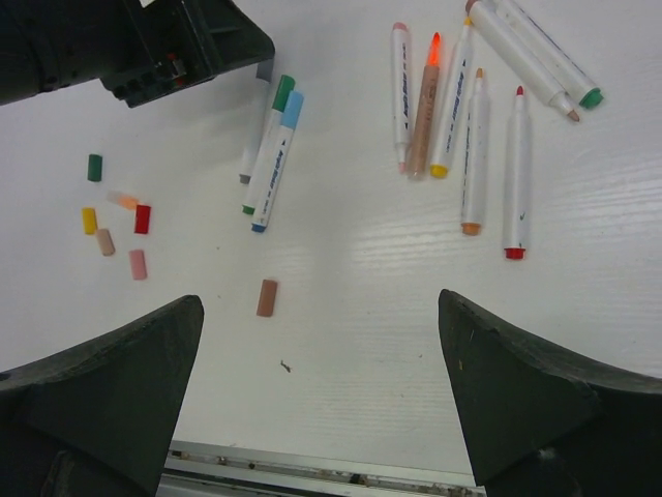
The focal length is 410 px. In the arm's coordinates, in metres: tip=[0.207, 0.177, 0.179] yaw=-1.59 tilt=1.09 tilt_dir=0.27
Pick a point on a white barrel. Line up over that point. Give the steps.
White barrel: pixel (492, 28)
Going straight down, the gripper lands at: (435, 304)
Gap right in the picture ≈ 0.053 m
Gap up in the picture ≈ 0.181 m
Picture right, in the arm's axes = (cos(yaw), sin(yaw)) = (cos(-1.59), sin(-1.59)) = (-0.019, -1.000)
Picture up, in the arm's axes = (-sin(yaw), cos(yaw)) = (1.000, -0.019)
Move = gap right × picture right + gap up × picture up = 0.053 × (-0.019, -1.000) + 0.181 × (1.000, -0.019) = (0.180, -0.056) m
New position = tip + move = (0.207, 0.177) + (0.180, -0.056) = (0.387, 0.121) m
Length of the move = √(0.180² + (-0.056)²) = 0.189 m
Lined up before the move (within 0.02 m)? 0.189 ≥ 0.02, so no
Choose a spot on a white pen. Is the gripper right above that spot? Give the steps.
White pen: pixel (474, 196)
Going straight down, the gripper lands at: (435, 304)
Gap right in the picture ≈ 0.033 m
Gap up in the picture ≈ 0.071 m
Picture right, in the arm's axes = (cos(yaw), sin(yaw)) = (cos(-1.59), sin(-1.59)) = (-0.019, -1.000)
Picture up, in the arm's axes = (-sin(yaw), cos(yaw)) = (1.000, -0.019)
Move = gap right × picture right + gap up × picture up = 0.033 × (-0.019, -1.000) + 0.071 × (1.000, -0.019) = (0.070, -0.034) m
New position = tip + move = (0.207, 0.177) + (0.070, -0.034) = (0.277, 0.143) m
Length of the move = √(0.070² + (-0.034)²) = 0.078 m
Lined up (within 0.02 m)? 0.078 ≥ 0.02, so no
